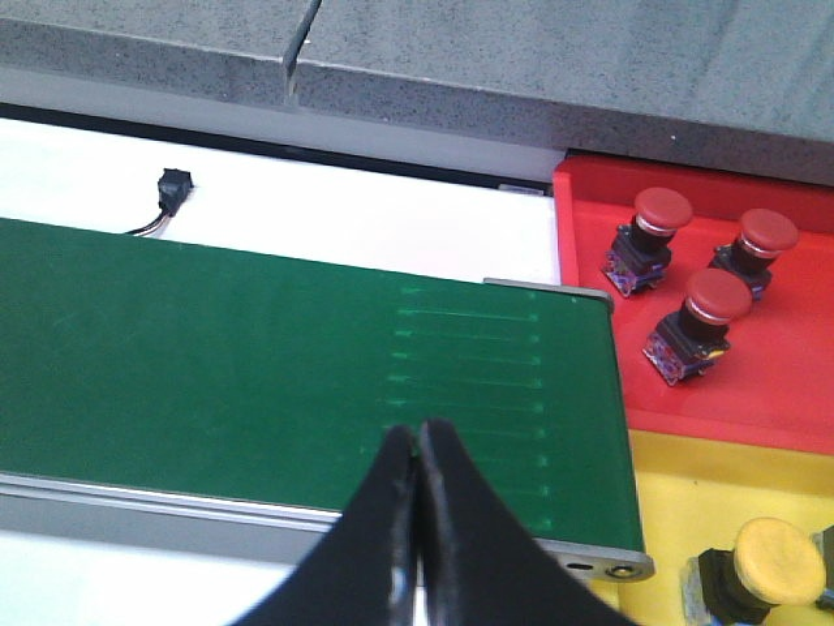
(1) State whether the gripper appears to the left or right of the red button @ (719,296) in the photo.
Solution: left
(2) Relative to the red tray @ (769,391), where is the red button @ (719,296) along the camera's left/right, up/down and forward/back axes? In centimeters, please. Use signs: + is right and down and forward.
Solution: (-5.7, -6.3, -5.2)
